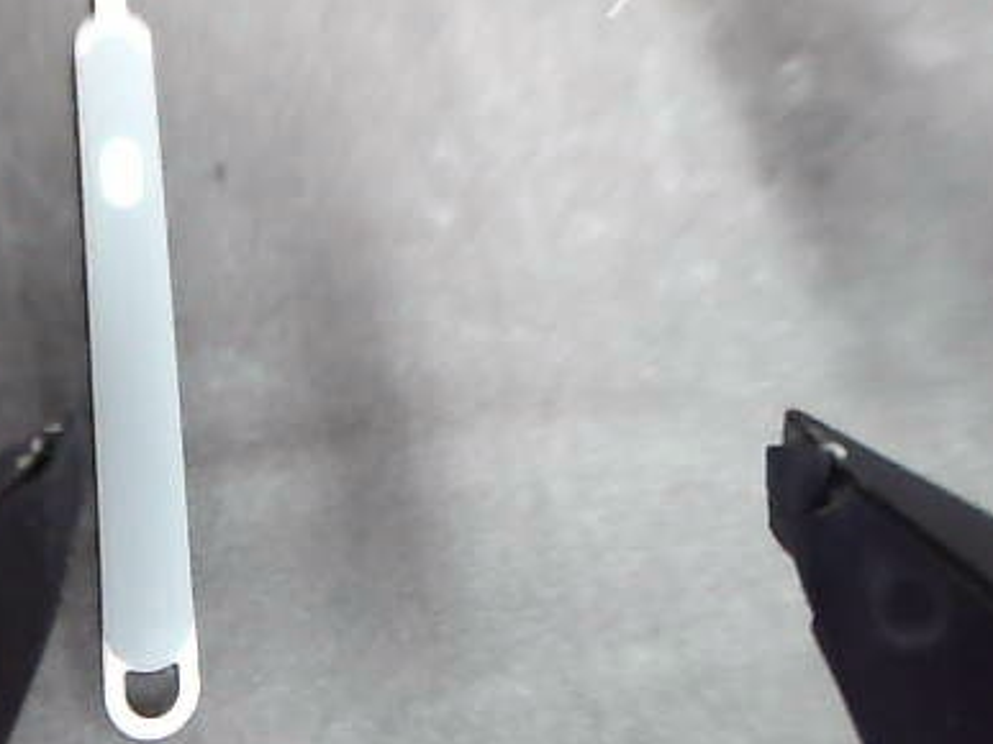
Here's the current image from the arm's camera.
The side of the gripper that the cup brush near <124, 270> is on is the left.
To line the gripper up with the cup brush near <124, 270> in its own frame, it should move 7.0 cm to the left and 3.2 cm down.
